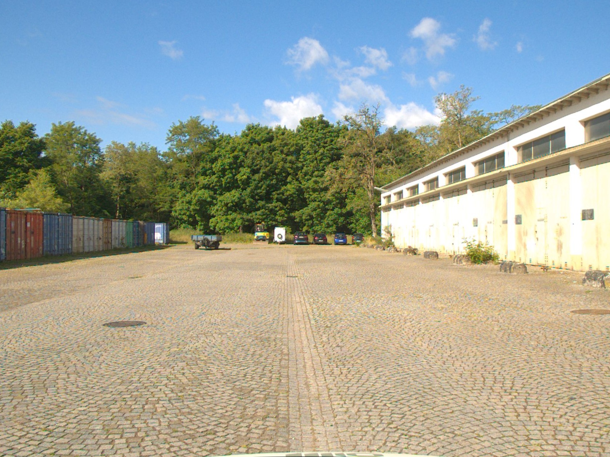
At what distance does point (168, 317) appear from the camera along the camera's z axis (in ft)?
38.4

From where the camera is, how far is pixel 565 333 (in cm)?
879

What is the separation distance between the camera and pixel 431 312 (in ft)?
37.5

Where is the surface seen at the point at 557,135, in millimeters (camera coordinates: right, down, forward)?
(9215, -3248, 22516)

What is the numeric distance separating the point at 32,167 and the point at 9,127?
6.40 m

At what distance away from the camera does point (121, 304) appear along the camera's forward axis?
1409cm

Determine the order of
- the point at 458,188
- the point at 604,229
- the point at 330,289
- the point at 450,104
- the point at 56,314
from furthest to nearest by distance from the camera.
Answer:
1. the point at 450,104
2. the point at 458,188
3. the point at 604,229
4. the point at 330,289
5. the point at 56,314

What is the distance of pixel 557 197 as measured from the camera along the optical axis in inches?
888

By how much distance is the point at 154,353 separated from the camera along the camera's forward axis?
8.02m

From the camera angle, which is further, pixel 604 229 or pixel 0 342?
pixel 604 229

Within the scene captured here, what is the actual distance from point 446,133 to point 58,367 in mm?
65362

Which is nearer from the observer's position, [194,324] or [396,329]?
[396,329]

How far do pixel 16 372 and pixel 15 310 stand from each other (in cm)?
737

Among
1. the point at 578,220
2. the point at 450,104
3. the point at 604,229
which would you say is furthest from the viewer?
the point at 450,104

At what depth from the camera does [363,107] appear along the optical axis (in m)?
64.6

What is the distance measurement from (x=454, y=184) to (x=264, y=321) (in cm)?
2559

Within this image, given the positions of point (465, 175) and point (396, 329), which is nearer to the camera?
point (396, 329)

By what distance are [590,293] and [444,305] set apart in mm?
3859

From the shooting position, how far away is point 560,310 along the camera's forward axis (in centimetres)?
1101

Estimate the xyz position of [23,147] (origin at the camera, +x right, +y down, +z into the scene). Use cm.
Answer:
(-3231, -889, 7045)

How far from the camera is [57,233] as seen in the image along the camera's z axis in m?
38.1

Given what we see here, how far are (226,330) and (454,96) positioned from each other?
63086mm

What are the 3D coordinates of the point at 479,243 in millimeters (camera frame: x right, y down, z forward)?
(7455, 632, 26341)
